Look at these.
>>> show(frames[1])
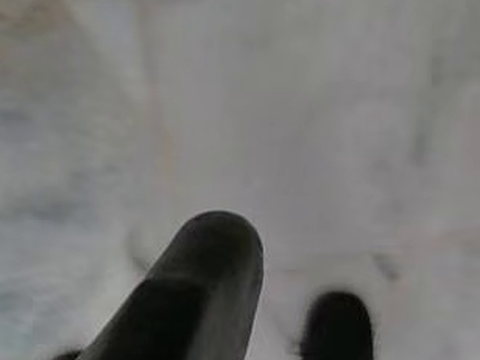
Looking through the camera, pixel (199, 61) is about 67.8 cm away.
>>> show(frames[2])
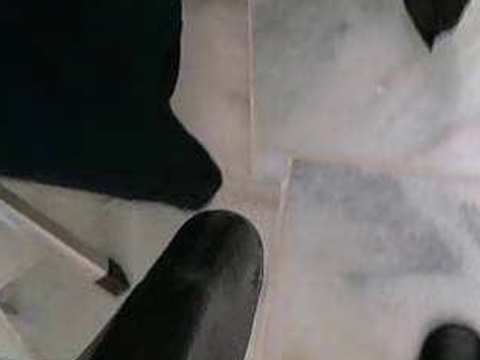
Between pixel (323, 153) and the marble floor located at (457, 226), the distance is 15.7 cm.
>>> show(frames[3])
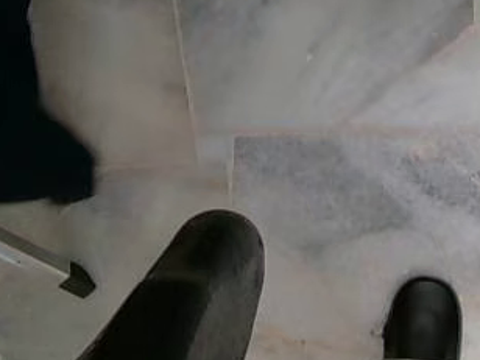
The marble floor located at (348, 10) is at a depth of 63.9 cm.
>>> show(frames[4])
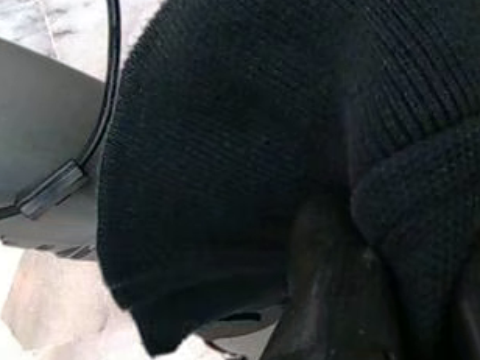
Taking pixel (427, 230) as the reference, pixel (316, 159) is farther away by 2.9 cm.
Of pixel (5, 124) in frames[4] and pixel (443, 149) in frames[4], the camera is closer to pixel (443, 149) in frames[4].
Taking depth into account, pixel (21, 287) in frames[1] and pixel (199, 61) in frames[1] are 30.7 cm apart.
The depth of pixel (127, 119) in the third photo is 71.6 cm.
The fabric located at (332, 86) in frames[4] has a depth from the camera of 8.0 cm.
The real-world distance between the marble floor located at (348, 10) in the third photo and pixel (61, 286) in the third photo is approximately 42.1 cm.
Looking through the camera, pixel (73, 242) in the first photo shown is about 69.6 cm away.
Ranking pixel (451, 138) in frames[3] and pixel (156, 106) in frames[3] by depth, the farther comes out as pixel (156, 106) in frames[3].
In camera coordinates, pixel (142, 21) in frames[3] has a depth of 71.8 cm.
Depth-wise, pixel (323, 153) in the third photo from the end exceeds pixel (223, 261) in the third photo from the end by 56.7 cm.
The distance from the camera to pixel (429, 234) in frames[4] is 6.3 cm.
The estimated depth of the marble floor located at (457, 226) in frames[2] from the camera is 59.9 cm.
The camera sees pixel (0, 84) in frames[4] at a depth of 26.9 cm.
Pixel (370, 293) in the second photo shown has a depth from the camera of 61.9 cm.
